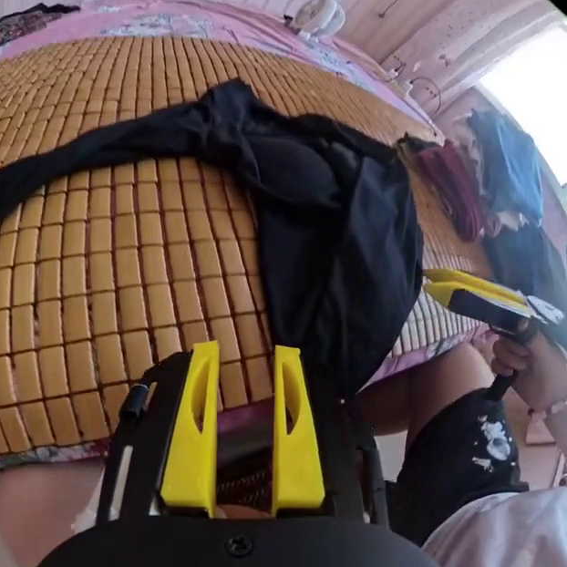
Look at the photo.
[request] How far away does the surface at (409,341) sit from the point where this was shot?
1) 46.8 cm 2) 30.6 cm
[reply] 1
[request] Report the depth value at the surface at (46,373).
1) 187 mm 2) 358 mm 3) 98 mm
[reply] 1
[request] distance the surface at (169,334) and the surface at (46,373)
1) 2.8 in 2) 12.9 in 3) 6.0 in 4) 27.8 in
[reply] 3
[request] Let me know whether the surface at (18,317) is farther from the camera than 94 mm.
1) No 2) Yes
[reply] 2
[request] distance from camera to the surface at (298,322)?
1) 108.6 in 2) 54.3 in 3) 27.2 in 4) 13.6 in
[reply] 4
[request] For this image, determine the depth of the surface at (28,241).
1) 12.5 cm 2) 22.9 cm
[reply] 2
